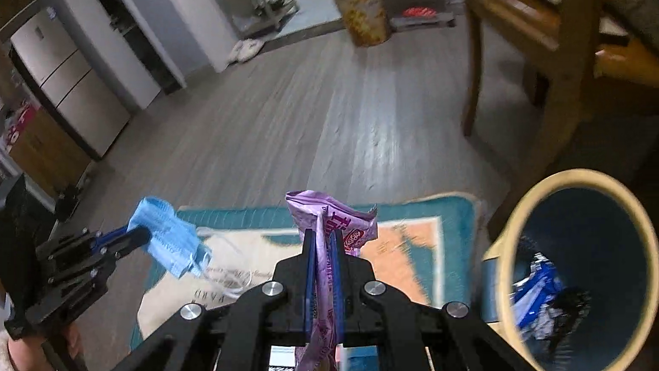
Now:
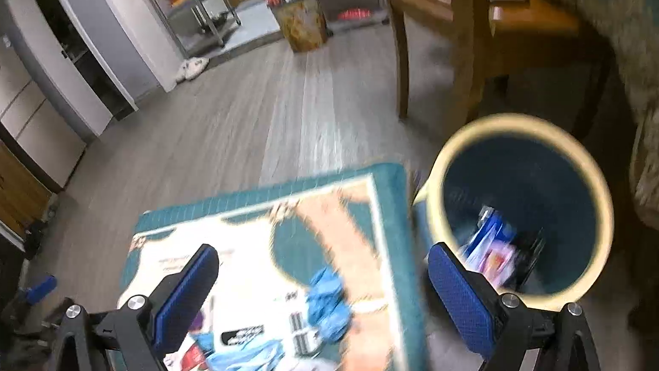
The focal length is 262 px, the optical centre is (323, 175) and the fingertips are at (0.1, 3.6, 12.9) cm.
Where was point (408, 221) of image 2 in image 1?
[472, 276]
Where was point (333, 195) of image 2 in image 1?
[394, 231]
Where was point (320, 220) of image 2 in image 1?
[375, 260]
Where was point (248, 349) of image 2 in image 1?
out of view
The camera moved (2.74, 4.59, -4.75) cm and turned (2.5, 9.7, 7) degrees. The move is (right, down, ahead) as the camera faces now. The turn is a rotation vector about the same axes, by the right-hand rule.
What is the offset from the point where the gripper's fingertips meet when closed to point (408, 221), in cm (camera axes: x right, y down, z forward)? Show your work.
Same point in image 1: (472, 276)
Lens distortion: too large to triangulate
Depth ≈ 30.2 cm
Right of the camera ≈ 10.3 cm
Down from the camera ≈ 5.6 cm
From the fingertips = (right, down, depth) - fingertips = (10.3, 5.6, 30.2) - (0.1, 3.6, 12.9) = (10.2, 2.0, 17.3) cm
Between the fingers? no
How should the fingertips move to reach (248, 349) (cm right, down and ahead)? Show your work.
Same point in image 1: out of view, so can't triangulate
Depth ≈ 22.0 cm
Right of the camera ≈ -7.8 cm
Down from the camera ≈ 18.1 cm
From the fingertips = (right, down, depth) - fingertips = (-7.8, 18.1, 22.0) - (0.1, 3.6, 12.9) = (-7.9, 14.5, 9.1) cm
Between the fingers? no
